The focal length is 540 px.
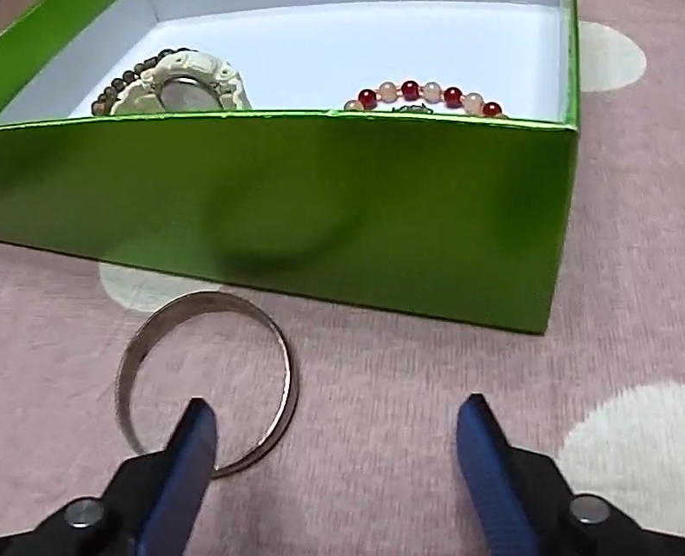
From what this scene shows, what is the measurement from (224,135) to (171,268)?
0.082 m

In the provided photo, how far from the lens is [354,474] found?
0.442 ft

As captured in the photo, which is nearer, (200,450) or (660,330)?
(200,450)

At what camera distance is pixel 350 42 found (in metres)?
0.260

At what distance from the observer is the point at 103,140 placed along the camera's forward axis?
13.2 centimetres

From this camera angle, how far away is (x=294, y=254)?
15.0 cm

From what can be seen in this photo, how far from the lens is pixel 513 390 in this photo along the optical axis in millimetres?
139

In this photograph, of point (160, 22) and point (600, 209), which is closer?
point (600, 209)

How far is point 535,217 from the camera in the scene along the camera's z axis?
108mm

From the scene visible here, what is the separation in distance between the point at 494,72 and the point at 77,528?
0.747 feet

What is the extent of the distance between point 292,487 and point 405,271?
66 mm

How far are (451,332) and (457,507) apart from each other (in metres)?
0.052

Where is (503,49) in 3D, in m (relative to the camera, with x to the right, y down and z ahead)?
(0.077, -0.108, 0.230)

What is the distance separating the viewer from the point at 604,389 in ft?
0.434

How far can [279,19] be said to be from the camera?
0.293 meters

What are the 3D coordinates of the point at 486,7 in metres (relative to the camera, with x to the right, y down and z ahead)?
(0.079, -0.147, 0.257)

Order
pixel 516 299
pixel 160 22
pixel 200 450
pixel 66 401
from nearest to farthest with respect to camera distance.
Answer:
pixel 200 450 → pixel 516 299 → pixel 66 401 → pixel 160 22

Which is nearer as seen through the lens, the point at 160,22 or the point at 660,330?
the point at 660,330

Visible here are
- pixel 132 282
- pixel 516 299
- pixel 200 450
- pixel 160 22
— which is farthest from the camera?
pixel 160 22

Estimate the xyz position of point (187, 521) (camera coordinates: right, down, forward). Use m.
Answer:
(-0.030, 0.047, 0.093)

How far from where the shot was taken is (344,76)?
0.241m

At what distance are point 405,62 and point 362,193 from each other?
0.147 m
